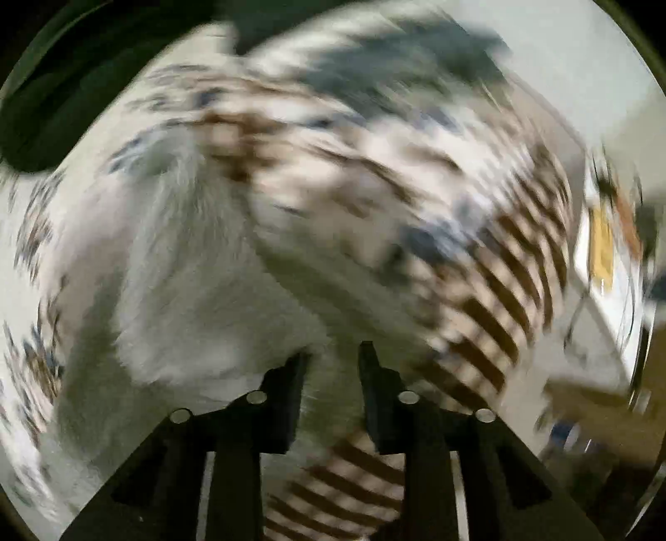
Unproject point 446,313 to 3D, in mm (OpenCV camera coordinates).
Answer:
(103, 29, 212)

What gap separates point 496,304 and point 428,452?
8.36 inches

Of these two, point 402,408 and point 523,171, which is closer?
point 402,408

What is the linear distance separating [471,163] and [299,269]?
0.224 meters

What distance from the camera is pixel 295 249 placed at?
0.725 feet

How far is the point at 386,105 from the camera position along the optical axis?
24.6 centimetres

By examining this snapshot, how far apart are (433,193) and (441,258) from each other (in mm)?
68

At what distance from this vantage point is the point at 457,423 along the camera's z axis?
0.065 meters

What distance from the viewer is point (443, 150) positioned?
23.8 centimetres

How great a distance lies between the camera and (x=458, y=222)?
0.226 metres

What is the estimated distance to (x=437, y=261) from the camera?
0.220 meters

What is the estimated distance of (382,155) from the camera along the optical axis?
23.7 cm

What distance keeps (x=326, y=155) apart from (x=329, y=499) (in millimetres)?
345

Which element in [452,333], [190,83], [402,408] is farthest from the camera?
[190,83]

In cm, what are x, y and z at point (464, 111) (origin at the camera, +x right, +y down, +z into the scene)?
(17.6, -22.6, 25.0)

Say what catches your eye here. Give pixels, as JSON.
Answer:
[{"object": "pants", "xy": [179, 270]}]

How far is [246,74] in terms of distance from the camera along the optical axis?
10.23 inches

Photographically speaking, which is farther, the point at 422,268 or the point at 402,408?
the point at 422,268
